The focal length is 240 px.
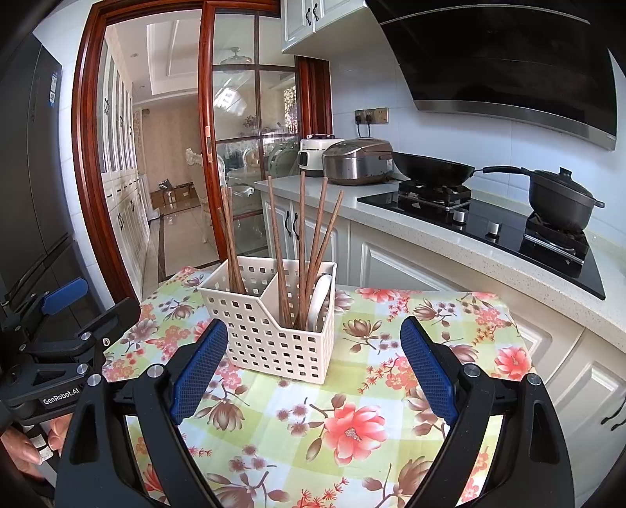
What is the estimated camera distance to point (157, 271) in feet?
6.864

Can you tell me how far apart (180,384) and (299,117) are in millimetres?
1711

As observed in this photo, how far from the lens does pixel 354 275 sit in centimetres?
84.2

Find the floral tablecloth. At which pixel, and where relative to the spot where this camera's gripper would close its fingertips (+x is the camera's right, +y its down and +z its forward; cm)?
(352, 422), offset (4.5, 16.3, 11.2)

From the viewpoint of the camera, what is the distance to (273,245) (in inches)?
56.33

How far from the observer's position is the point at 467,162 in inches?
33.02

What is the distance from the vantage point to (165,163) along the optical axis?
4.501 metres

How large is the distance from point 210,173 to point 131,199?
1.615m

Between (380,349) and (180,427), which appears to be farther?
(380,349)

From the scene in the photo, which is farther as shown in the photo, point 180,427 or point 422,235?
point 422,235

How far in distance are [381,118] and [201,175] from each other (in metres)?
1.779

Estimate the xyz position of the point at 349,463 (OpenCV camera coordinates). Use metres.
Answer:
(0.038, 0.226, 0.193)

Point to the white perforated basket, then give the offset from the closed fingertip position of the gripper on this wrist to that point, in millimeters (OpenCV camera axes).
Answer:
(274, 324), offset (-44, 34, 120)

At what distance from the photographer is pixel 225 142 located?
4.176ft

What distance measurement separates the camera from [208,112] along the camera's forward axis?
1089 mm

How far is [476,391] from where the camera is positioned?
0.061 meters

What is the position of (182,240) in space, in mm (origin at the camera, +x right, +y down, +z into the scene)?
(-1723, -235, 2826)

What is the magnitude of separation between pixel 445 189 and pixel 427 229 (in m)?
0.247

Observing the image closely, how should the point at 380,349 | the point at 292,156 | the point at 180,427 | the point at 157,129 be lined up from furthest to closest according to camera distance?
the point at 157,129, the point at 292,156, the point at 380,349, the point at 180,427
